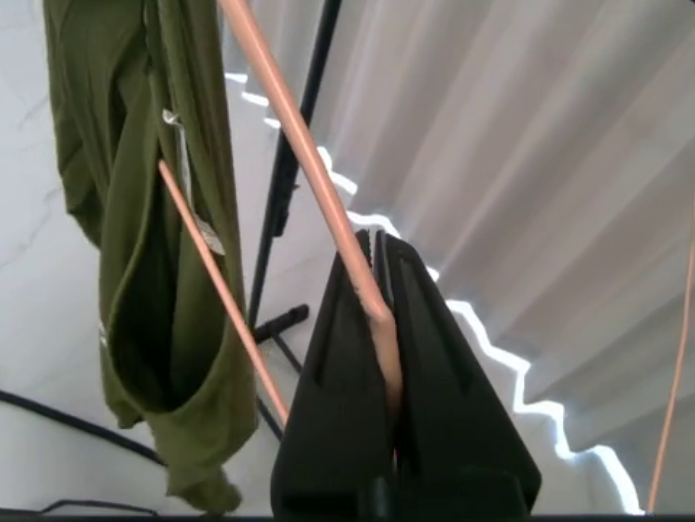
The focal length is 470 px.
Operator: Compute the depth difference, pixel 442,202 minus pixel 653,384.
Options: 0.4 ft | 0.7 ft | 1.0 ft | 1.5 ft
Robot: 1.0 ft
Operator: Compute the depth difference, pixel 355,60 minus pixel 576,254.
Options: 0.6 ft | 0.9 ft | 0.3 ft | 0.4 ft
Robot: 0.9 ft
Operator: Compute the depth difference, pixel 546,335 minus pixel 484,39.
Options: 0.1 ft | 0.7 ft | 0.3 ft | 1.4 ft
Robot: 0.7 ft
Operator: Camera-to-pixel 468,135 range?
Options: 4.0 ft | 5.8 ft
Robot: 4.0 ft
